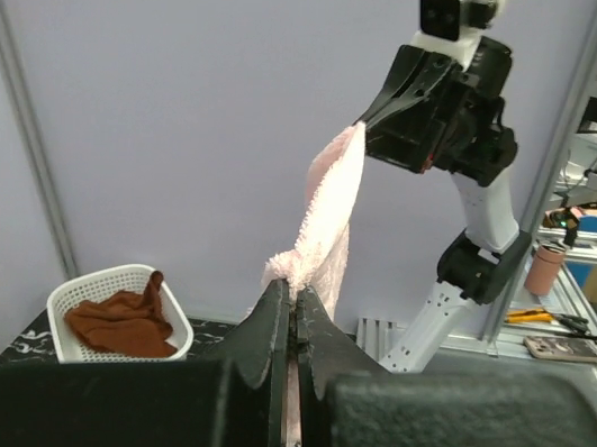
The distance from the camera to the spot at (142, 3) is 0.776 meters.
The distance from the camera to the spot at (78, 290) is 0.998 meters.
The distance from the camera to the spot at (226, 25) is 0.772 meters.
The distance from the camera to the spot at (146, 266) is 1.052 meters.
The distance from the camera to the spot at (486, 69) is 0.437 meters.
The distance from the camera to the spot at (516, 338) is 0.990 meters.
